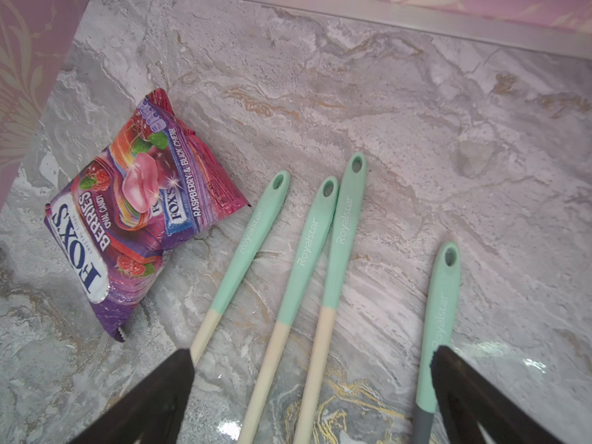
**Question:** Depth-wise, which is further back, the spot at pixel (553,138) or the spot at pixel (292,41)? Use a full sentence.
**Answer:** Out of the spot at pixel (553,138) and the spot at pixel (292,41), the one further from the camera is the spot at pixel (292,41).

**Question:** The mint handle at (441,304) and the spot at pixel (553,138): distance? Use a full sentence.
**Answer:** The straight-line distance between the mint handle at (441,304) and the spot at pixel (553,138) is 147 millimetres.

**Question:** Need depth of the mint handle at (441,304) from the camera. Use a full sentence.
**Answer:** From the viewpoint of this photo, the mint handle at (441,304) is 168 millimetres away.

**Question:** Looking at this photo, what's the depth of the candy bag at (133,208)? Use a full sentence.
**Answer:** The camera sees the candy bag at (133,208) at a depth of 196 millimetres.

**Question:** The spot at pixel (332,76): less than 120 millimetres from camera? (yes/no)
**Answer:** no

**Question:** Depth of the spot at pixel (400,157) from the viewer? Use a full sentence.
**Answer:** The distance from the camera to the spot at pixel (400,157) comes out to 196 millimetres.

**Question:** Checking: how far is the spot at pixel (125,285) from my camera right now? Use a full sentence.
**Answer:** Looking through the camera, the spot at pixel (125,285) is about 191 millimetres away.

